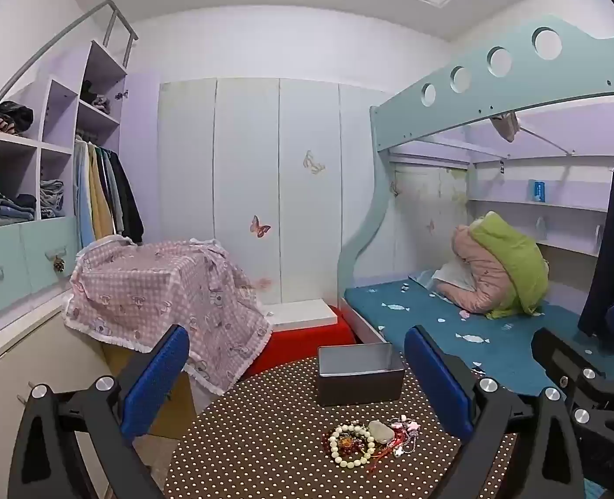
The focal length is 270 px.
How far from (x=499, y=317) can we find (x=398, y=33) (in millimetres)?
2165

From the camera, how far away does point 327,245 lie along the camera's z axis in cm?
170.0

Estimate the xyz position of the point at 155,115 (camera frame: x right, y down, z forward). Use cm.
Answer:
(-89.7, -80.7, 127.0)

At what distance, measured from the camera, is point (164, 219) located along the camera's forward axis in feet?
4.72

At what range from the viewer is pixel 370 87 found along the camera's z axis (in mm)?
1592

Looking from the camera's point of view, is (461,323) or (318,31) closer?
(461,323)

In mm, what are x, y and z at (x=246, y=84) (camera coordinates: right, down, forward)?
(-366, -1031, 1417)

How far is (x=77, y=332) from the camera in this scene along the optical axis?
66.4 centimetres

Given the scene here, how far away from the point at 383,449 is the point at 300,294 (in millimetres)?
1441

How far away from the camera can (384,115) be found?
146.2cm

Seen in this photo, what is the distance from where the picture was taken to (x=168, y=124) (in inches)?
53.06

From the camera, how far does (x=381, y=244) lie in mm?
1774

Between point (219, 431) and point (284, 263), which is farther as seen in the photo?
point (284, 263)

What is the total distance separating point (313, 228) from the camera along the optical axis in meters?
1.66

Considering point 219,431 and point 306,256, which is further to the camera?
point 306,256

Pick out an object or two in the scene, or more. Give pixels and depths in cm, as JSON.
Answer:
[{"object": "dotted table", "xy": [253, 473], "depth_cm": 24.9}, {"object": "grey box", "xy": [359, 378], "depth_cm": 37.6}]

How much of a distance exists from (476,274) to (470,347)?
48.9 centimetres

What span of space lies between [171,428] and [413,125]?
6.123ft
